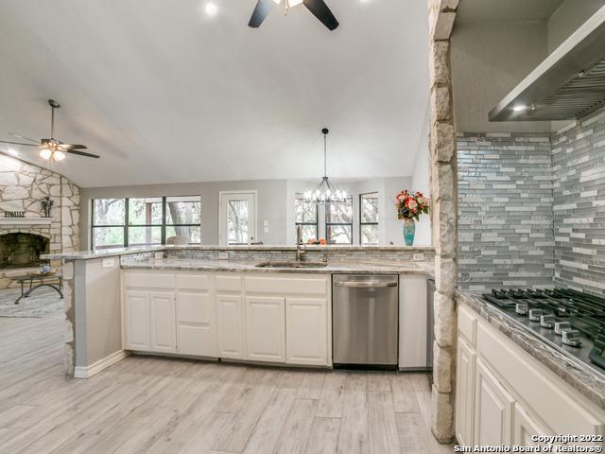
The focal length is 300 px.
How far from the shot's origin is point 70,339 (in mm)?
2479

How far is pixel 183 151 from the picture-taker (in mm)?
5883

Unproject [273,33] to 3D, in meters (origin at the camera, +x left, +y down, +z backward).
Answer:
(0.34, -2.28, -3.49)

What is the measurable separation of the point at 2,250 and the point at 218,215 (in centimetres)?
476

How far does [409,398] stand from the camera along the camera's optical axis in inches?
83.0

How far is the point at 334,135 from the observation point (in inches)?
207

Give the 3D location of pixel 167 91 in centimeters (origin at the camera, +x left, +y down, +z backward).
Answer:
(202, -203, -443)

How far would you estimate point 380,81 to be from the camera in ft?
13.4

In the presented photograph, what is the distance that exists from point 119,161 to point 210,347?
5.41m

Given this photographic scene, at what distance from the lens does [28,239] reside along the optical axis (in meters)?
6.93

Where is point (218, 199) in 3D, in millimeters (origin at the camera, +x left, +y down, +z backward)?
(1967, -656, -6965)

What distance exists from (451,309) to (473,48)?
1.43 meters

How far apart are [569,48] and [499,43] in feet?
2.83

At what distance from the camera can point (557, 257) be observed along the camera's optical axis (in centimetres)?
142

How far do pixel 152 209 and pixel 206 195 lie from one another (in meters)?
1.71

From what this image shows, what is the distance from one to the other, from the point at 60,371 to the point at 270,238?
15.1 feet

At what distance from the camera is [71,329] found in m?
2.48

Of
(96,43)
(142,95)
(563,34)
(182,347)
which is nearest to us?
(563,34)

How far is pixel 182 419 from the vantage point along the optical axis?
1.90m

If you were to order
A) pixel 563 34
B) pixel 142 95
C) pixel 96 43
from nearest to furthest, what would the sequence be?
1. pixel 563 34
2. pixel 96 43
3. pixel 142 95

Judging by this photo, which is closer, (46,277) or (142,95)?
(142,95)

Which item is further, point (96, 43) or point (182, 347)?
point (96, 43)

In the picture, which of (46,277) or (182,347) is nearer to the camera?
(182,347)
